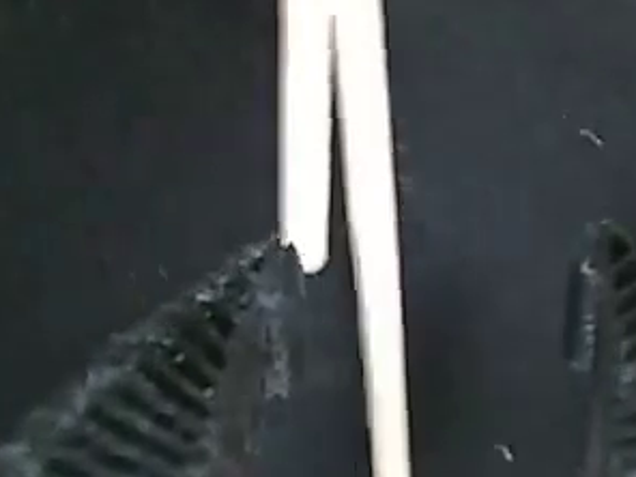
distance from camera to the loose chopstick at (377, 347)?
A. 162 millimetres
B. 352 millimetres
A.
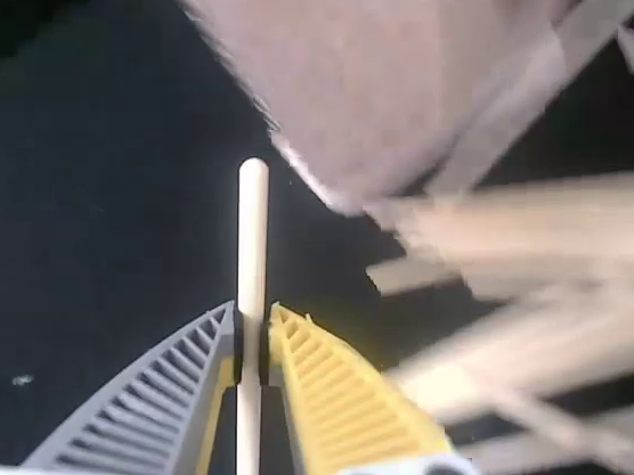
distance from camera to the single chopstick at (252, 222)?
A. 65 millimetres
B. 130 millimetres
B.
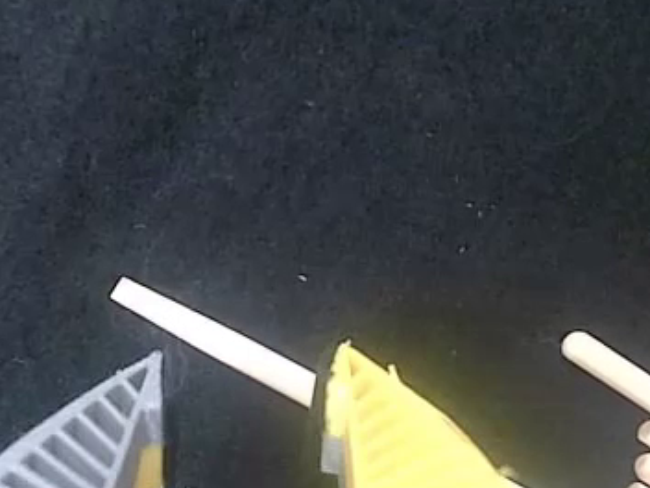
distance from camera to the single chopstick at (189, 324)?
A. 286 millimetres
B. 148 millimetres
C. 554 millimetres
B.
